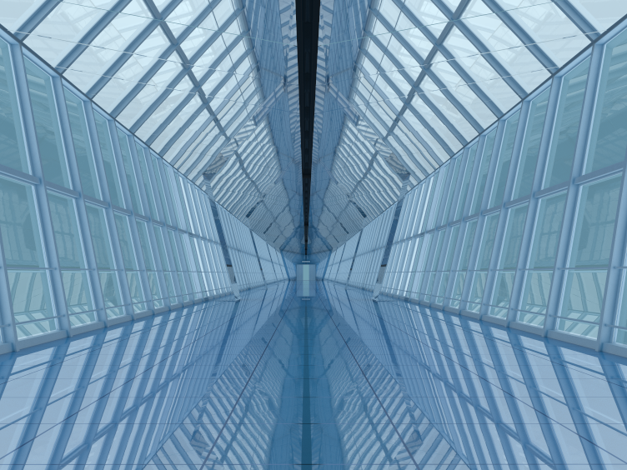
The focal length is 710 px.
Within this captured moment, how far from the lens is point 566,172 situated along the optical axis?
29.8 metres

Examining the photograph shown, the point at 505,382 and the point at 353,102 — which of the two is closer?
the point at 505,382

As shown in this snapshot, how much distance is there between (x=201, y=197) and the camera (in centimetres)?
2556

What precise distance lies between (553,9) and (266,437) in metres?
6.93

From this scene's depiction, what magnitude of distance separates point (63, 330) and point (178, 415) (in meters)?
6.45

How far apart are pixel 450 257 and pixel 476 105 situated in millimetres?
18122

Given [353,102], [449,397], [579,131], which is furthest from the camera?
[353,102]

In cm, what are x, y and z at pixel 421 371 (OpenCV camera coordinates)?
(100, 120, 717)

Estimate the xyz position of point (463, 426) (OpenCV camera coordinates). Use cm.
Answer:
(89, 108, 467)

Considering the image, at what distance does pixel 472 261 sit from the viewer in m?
17.0

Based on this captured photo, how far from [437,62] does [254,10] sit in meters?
3.97

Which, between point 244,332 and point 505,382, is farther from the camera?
point 244,332

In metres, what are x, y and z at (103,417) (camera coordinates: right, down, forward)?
(-1.33, 1.10, 4.93)

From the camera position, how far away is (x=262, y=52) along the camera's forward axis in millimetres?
9032

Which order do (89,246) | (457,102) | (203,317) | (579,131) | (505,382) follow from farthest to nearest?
(203,317)
(457,102)
(89,246)
(579,131)
(505,382)

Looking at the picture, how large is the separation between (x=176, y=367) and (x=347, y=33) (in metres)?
4.07

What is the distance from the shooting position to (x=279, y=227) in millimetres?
50630

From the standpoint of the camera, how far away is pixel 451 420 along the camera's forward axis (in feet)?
15.9

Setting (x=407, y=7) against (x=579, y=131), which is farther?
(x=579, y=131)

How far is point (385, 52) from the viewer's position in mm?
9356

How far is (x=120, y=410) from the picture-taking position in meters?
5.16

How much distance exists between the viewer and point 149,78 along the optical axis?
11.9 metres

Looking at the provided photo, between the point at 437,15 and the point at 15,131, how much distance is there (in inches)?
1091
